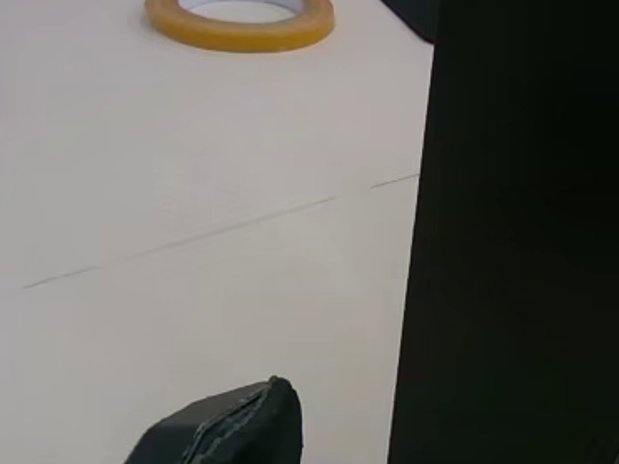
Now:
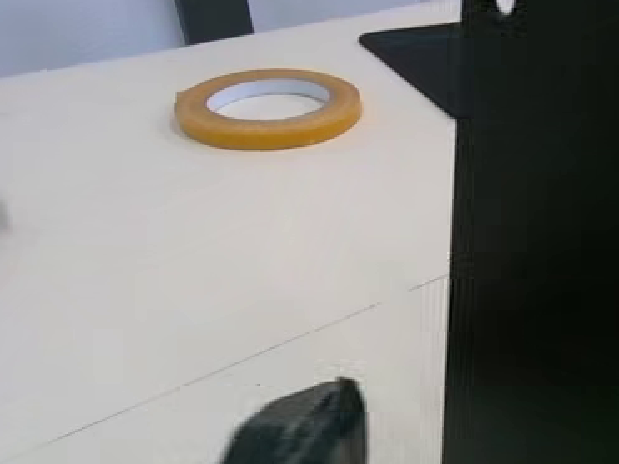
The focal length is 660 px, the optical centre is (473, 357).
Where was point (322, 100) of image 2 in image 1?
[296, 10]
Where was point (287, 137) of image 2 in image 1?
[260, 41]
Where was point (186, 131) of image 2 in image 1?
[156, 25]
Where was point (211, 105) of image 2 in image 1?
[183, 3]
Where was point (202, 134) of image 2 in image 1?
[173, 30]
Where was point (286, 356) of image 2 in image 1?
[253, 235]
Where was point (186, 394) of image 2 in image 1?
[156, 261]
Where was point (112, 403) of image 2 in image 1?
[84, 264]
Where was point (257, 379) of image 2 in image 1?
[226, 253]
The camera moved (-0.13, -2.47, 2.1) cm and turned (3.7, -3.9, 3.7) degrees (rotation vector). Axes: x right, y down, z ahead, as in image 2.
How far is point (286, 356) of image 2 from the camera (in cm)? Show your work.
Match in image 1: (253, 235)
Lens distortion: small
With the camera's turn undone = (253, 235) rotated by (-3.7, 3.9, -3.7) degrees = (298, 293)
Shift in y = 293 - 356 = -63 px
Pixels from centre = 293 - 357 = -64 px
Depth = (focal length * move down - pixels from centre * move ahead) / shift = (660 * (-2.47) - (-64) * 2.1) / (-63) = (-1630.2 - (-134.4)) / (-63) = -1495.8 / (-63) = 23.7 cm
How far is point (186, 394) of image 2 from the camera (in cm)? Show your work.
Match in image 1: (156, 261)
Lens distortion: small
With the camera's turn undone = (156, 261) rotated by (-3.7, 3.9, -3.7) degrees = (207, 325)
Shift in y = 325 - 394 = -69 px
Pixels from centre = 325 - 357 = -32 px
Depth = (focal length * move down - pixels from centre * move ahead) / shift = (660 * (-2.47) - (-32) * 2.1) / (-69) = (-1630.2 - (-67.2)) / (-69) = -1563 / (-69) = 22.7 cm
